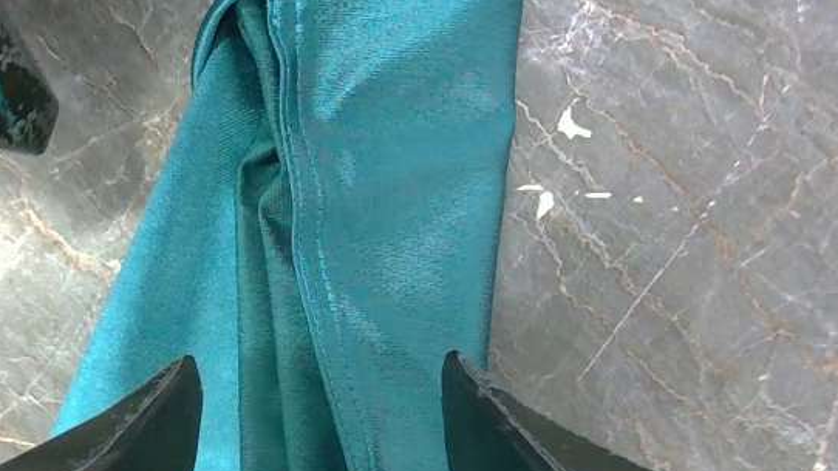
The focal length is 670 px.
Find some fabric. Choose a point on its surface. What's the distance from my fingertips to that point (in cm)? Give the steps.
Where the fingertips would meet: pixel (320, 372), depth ≈ 15.0 cm
Fabric: pixel (309, 264), depth ≈ 17.8 cm
Forward = object depth − fingertip depth = 17.8 − 15.0 = 2.8 cm
Right of the fingertips ≈ -0.3 cm
Down from the fingertips ≈ -2.5 cm
Straight-line distance = √(forward² + right² + down²) = √(2.8² + (-0.3)² + (-2.5)²) = 3.8 cm
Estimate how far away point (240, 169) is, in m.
0.182
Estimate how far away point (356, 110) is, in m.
0.179
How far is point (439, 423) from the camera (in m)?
0.183
